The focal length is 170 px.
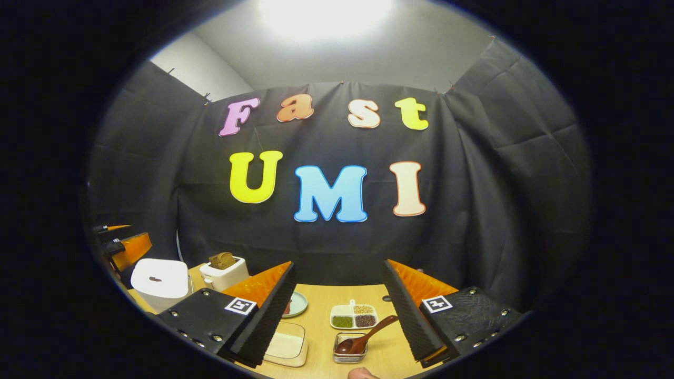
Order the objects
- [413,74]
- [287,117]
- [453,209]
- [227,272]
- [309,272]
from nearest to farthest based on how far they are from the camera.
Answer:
[227,272] → [453,209] → [309,272] → [287,117] → [413,74]

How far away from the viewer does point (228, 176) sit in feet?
2.708

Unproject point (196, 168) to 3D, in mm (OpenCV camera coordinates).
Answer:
(-957, -185, 836)

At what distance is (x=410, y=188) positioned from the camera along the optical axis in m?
0.764

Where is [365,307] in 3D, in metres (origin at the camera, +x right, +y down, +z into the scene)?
(0.101, 0.474, 0.481)

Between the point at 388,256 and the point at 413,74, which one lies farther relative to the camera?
the point at 413,74

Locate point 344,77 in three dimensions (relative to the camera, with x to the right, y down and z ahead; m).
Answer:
(0.084, -1.698, 1.707)

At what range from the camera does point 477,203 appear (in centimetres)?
54.3

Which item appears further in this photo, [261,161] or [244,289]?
[261,161]

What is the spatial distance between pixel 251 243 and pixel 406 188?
33.67 inches

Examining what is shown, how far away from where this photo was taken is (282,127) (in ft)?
2.839

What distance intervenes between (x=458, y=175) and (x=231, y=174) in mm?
1202

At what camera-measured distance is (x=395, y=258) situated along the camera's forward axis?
727 millimetres

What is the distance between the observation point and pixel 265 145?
0.850 m

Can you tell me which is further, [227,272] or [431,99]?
[431,99]

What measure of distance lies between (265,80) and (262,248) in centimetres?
255.0

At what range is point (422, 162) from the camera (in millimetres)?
778

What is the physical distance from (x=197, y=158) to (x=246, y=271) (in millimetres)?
912

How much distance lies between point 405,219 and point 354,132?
22.20 inches

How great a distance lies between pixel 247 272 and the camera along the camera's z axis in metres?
0.601

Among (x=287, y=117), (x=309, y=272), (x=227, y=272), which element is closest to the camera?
(x=227, y=272)

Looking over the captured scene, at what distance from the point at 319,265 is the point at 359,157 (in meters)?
0.634

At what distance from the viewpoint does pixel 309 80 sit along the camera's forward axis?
72.38 inches
